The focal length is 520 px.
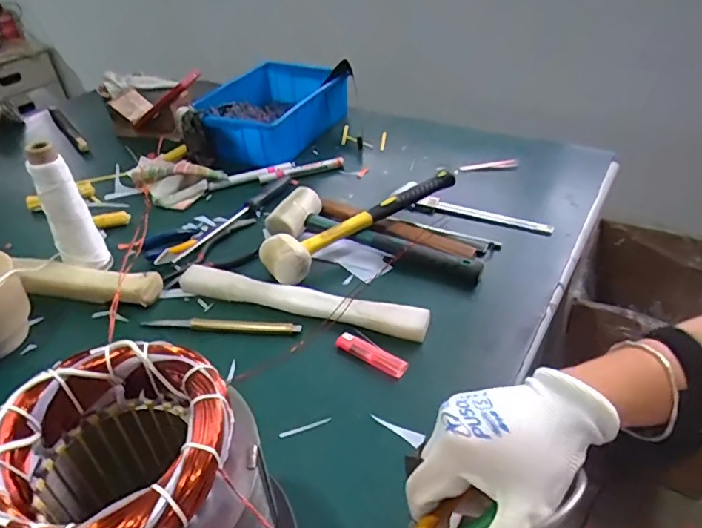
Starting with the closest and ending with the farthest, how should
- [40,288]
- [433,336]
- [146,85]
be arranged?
[433,336] < [40,288] < [146,85]

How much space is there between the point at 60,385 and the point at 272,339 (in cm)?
27.3

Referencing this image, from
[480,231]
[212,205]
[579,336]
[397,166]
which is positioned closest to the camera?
[480,231]

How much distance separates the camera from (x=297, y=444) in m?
0.463

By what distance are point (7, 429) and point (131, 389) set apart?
0.222 feet

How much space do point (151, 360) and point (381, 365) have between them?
0.263 m

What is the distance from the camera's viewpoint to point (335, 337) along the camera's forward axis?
1.818 feet

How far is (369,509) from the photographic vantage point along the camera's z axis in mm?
408

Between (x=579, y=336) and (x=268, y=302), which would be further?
(x=579, y=336)

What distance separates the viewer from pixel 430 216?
29.96 inches

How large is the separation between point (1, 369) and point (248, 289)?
0.900 ft

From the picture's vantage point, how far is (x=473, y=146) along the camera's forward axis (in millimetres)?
960

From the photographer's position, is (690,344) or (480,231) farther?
(480,231)

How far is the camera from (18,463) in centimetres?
27.8

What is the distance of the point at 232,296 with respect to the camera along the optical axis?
0.617 m

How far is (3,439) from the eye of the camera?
0.277 meters

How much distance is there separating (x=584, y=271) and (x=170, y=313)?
872 mm

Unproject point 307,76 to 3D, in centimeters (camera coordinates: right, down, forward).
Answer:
(-8.7, -37.7, 104.4)

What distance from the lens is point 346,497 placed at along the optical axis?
419mm

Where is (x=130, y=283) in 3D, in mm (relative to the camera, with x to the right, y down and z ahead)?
(-257, 23, 607)

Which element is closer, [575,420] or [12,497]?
[12,497]

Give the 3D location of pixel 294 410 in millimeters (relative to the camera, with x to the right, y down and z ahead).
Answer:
(-53, 138, 491)

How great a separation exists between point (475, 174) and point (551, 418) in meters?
0.606
